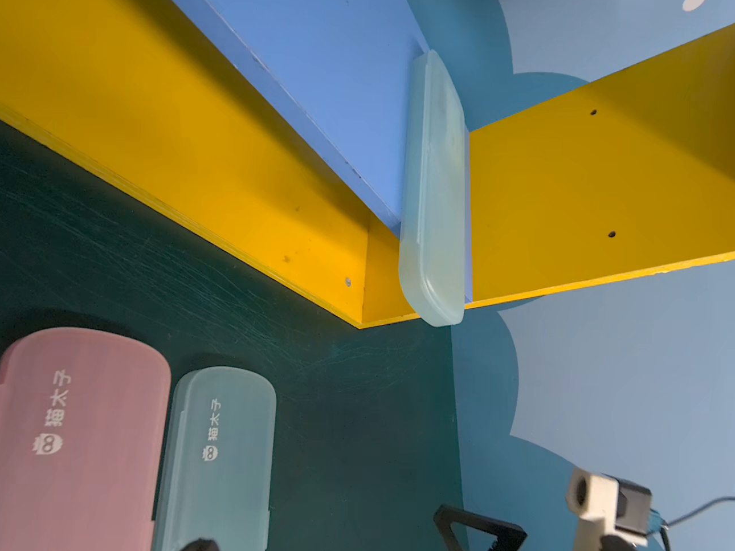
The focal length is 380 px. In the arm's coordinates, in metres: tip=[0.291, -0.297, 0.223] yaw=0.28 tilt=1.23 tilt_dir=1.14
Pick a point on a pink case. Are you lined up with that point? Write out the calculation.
Pink case: pixel (54, 530)
Where the gripper would land if lowered vertically: (49, 508)
Error right in the image ≈ 0.005 m
Error up in the image ≈ -0.009 m
Image right, in the arm's axes = (cos(yaw), sin(yaw)) = (cos(0.28), sin(0.28)) = (0.961, 0.276)
Image up, in the arm's axes = (-sin(yaw), cos(yaw)) = (-0.276, 0.961)
Move = error right · image right + error up · image up = 0.005 · (0.961, 0.276) + (-0.009) · (-0.276, 0.961) = (0.007, -0.007) m
Goal = tip + move = (0.291, -0.297) + (0.007, -0.007) = (0.298, -0.304) m
Distance to move = √(0.007² + (-0.007)²) = 0.010 m
Lined up (within 0.02 m)? 0.010 < 0.02, so yes
